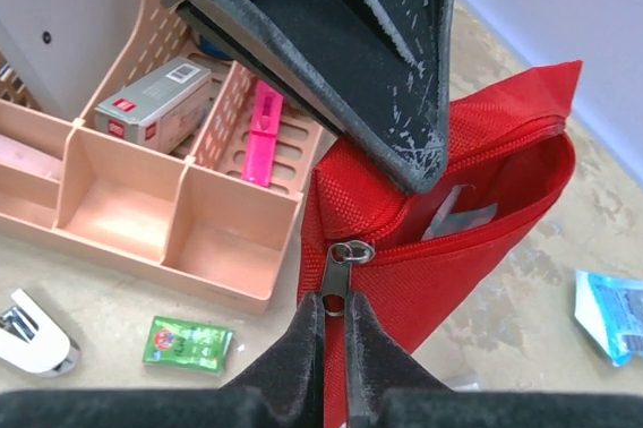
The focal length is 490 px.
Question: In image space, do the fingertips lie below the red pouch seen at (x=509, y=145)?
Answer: yes

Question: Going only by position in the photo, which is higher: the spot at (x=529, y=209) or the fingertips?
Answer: the spot at (x=529, y=209)

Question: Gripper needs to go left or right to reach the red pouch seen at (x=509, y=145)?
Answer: right

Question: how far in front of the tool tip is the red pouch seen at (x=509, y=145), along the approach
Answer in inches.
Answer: approximately 1.2 inches

